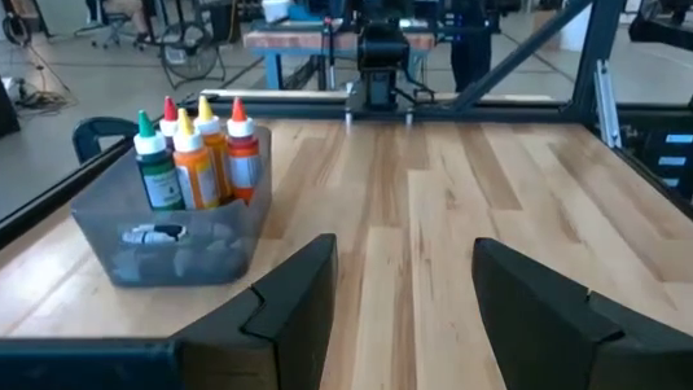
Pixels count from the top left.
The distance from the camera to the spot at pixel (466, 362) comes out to 30.0 cm.
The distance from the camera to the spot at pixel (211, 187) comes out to 46.3 cm.
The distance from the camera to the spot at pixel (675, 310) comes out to 32.8 cm.
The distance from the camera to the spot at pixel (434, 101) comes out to 79.0 cm.
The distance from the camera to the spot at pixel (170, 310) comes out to 36.3 cm.
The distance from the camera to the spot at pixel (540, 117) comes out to 72.9 cm.
